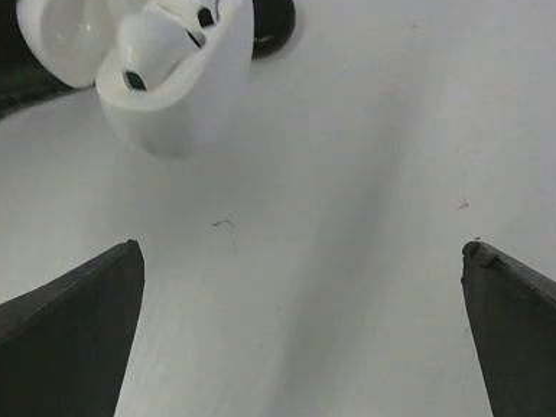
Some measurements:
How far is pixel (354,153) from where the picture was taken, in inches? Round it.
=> 12
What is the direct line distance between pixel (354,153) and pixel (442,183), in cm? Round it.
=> 5
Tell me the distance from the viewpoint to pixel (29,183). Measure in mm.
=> 289
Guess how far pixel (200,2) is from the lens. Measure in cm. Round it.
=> 12
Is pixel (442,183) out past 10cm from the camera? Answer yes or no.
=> yes
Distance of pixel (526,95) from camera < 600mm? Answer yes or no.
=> yes
